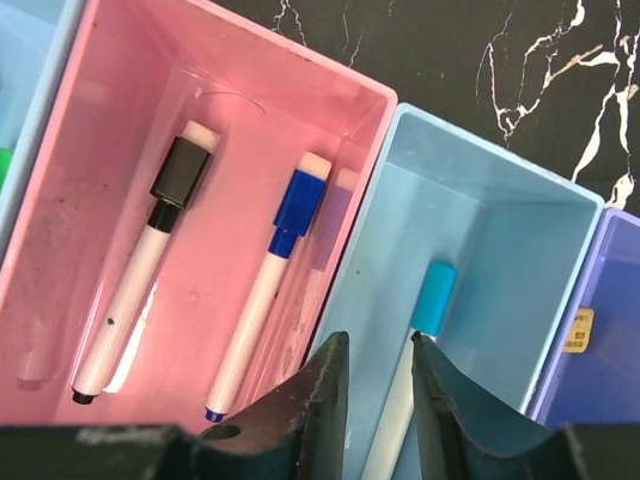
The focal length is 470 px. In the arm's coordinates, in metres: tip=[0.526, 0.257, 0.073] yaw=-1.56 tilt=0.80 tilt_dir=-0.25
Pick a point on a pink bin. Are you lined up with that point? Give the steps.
Pink bin: pixel (159, 59)
Going straight down, the gripper lands at: (347, 317)
Error right in the picture ≈ -0.065 m
Error up in the picture ≈ 0.092 m
Picture right, in the arm's axes = (cos(yaw), sin(yaw)) = (cos(-1.56), sin(-1.56)) = (0.011, -1.000)
Picture up, in the arm's axes = (-sin(yaw), cos(yaw)) = (1.000, 0.011)
Move = error right * picture right + error up * picture up = -0.065 * (0.011, -1.000) + 0.092 * (1.000, 0.011) = (0.091, 0.066) m
Target = tip + move = (0.526, 0.257) + (0.091, 0.066) = (0.617, 0.323) m
Distance to move = sqrt(0.091^2 + 0.066^2) = 0.112 m
Lined up (within 0.02 m)? 0.112 >= 0.02, so no
